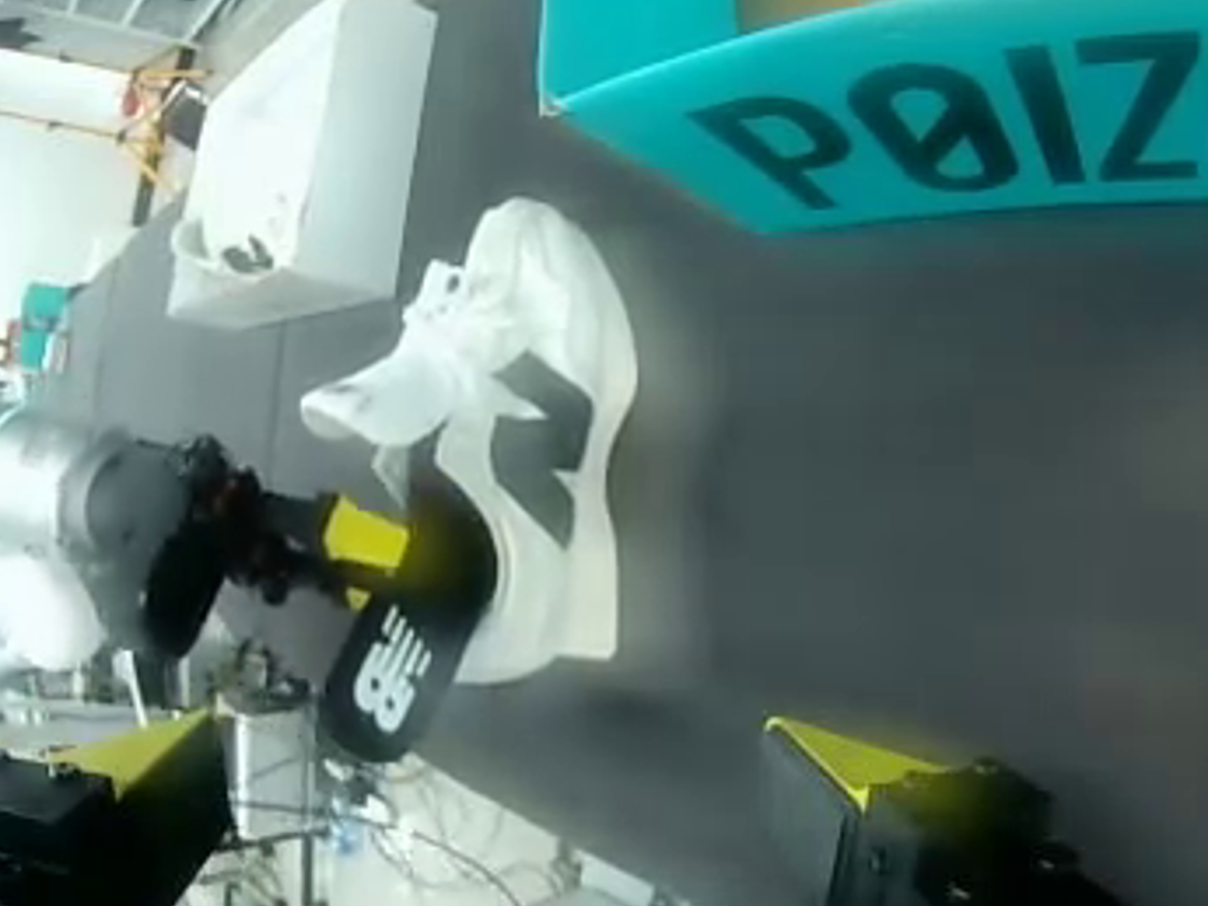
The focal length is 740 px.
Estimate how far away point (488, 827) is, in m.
1.604
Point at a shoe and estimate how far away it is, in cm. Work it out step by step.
Location: (505, 383)
Endpoints: (420, 284), (616, 615)
Apparent size = sqrt((616 - 420)^2 + (615 - 284)^2) = 385 px
Physical size: about 22.2 cm
Depth = focal length * physical size / apparent size = 740 * 22.2 / 385 = 42.7 cm
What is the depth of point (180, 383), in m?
1.095
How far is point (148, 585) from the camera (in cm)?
34.3
